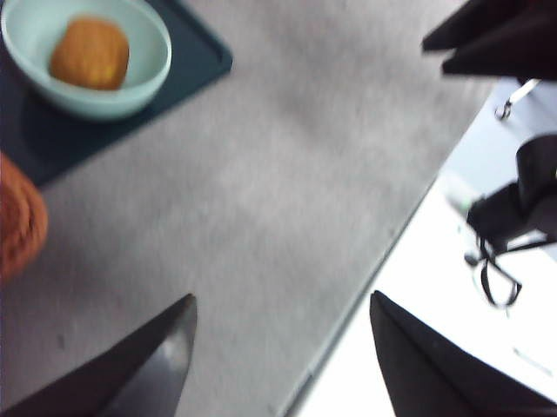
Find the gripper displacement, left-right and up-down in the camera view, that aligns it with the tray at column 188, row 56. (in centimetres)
Left: 10.3 cm, up: 7.6 cm
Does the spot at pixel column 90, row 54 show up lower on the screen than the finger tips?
No
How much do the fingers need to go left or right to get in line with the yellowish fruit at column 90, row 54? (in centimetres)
Left: 15.5 cm
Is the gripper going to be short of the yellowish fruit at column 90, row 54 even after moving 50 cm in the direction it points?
No
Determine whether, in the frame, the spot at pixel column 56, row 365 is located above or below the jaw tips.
Below
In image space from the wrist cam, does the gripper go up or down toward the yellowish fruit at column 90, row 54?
Up
